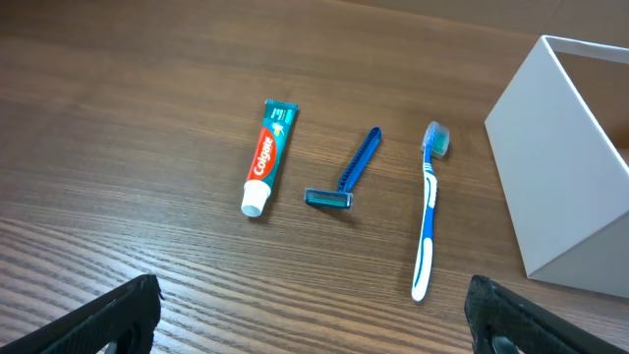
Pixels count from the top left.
Looking at the image, is the blue toothbrush at (435, 143) situated on the gripper's left or right? -> My answer: right.
Give the horizontal offset in the image from the fingertips to the toothpaste tube at (280, 112). A rough figure will do. -> Maybe 35 mm left.
How far left or right should I steer the arm to line up with the blue razor at (337, 200)? A rough figure will do. -> 18 mm right or so.
What's the depth to the toothpaste tube at (280, 112)? A rough figure will do. -> It's about 321 mm away.
What's the distance from my viewpoint to the blue toothbrush at (435, 143)? A rough figure will do. -> It's roughly 314 mm from the lens.
